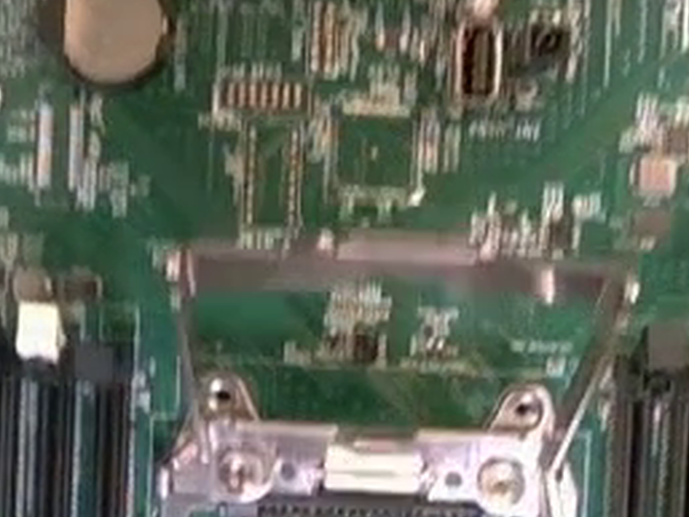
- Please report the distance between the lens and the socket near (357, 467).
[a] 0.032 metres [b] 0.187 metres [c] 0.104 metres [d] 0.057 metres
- b
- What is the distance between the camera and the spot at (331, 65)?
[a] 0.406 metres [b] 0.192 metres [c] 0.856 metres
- b
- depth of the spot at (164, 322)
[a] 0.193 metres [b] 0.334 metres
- a
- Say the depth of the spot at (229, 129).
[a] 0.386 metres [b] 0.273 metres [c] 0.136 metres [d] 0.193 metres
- d
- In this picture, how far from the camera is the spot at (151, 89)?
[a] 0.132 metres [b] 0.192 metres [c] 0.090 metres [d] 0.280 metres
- b
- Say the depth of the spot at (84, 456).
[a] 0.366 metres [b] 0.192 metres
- b
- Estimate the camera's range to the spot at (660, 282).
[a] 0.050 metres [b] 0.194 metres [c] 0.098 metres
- b
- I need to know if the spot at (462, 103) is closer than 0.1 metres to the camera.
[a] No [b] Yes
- a
